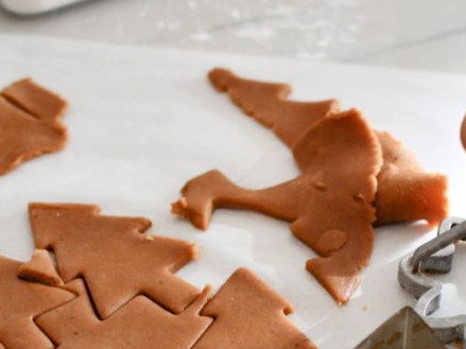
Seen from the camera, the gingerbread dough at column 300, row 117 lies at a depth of 73.7 cm.
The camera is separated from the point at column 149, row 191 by 70.8 cm.
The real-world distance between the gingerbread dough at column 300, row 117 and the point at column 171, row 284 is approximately 12.0 cm.
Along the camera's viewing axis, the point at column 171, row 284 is 65.4 cm out.
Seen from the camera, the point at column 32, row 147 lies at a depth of 72.7 cm.
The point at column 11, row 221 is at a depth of 69.6 cm.
